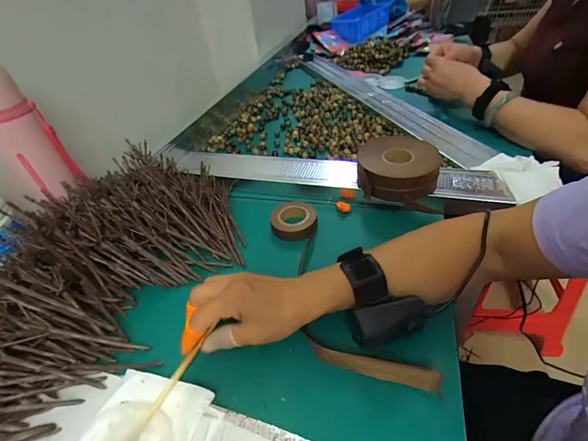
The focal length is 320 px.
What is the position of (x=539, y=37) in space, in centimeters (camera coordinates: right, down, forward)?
(50.9, -37.9, 66.9)

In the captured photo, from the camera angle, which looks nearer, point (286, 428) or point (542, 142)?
point (286, 428)

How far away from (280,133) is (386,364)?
1.699 feet

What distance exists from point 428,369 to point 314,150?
0.421m

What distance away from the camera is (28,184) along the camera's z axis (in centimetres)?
42.6

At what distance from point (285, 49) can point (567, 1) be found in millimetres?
708

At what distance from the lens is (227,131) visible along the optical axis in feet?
2.316

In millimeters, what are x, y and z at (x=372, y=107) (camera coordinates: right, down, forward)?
(169, -244, 695)

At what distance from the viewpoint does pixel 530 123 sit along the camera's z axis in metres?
0.523

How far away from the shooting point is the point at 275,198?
51.7 cm

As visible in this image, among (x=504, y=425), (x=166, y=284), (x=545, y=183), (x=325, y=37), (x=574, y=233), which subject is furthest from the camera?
(x=325, y=37)

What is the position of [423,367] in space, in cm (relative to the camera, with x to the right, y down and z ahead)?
(11.4, 12.9, 28.5)

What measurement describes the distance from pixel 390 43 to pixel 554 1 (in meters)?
0.405

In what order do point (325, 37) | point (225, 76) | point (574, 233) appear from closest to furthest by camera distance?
point (574, 233) → point (325, 37) → point (225, 76)

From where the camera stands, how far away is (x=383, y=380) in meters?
0.289

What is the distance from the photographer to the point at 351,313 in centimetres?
33.0

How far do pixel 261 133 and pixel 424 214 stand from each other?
1.317ft

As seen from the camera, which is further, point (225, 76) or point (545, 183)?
point (225, 76)

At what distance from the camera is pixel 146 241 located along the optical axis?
417mm

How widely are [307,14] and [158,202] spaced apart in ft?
4.084

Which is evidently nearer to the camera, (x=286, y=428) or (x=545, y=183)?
(x=286, y=428)

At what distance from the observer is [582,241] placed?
25.3cm

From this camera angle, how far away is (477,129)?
0.598 meters
